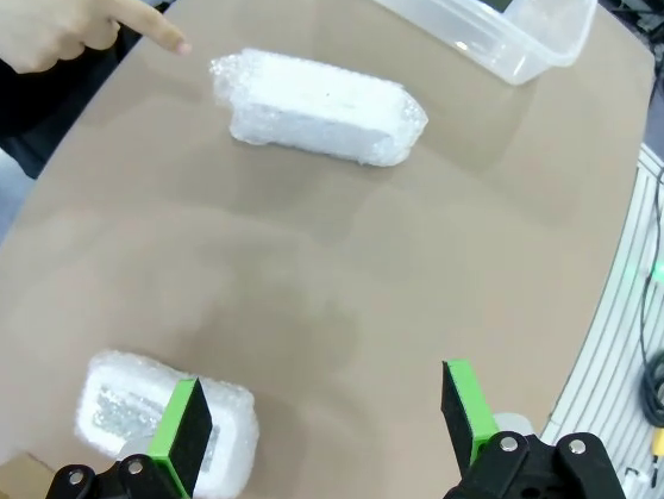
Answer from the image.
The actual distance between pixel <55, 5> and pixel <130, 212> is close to 21.9 cm.
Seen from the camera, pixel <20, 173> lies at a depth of 126.1 cm.
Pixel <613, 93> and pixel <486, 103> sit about 22.7 cm from each other.
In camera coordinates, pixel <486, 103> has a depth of 44.9 cm.
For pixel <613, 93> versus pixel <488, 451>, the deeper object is pixel <613, 93>.
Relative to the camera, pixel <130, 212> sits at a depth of 38.2 cm.
